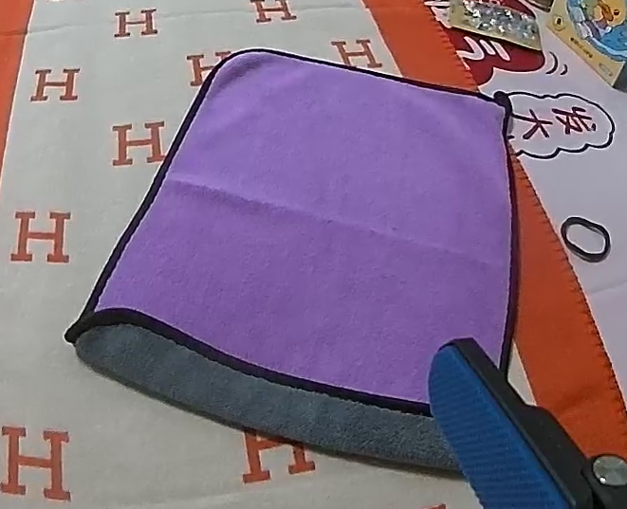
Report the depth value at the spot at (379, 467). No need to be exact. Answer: 356 mm
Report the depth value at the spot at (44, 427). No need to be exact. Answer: 332 mm
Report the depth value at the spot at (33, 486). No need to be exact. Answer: 311 mm
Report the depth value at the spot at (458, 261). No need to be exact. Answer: 442 mm
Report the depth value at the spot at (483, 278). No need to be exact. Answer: 437 mm
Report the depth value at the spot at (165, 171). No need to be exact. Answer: 447 mm
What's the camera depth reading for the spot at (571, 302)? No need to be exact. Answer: 441 mm
